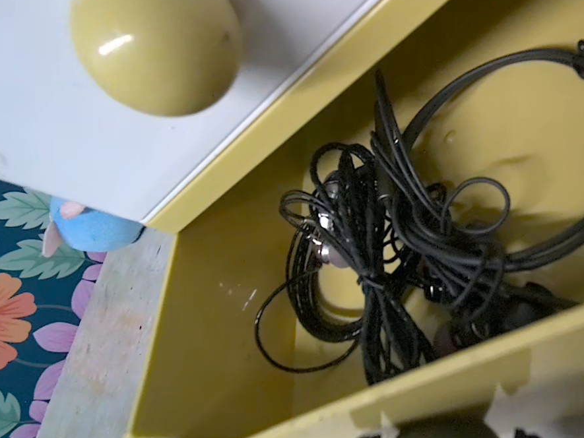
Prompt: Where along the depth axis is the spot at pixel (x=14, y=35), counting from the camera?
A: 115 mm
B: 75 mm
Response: A

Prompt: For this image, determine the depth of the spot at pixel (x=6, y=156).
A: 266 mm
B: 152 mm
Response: B

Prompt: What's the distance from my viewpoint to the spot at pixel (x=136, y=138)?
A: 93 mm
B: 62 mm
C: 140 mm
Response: C

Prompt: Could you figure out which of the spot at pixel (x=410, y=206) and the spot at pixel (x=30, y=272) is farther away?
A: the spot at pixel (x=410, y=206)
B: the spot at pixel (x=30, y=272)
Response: B

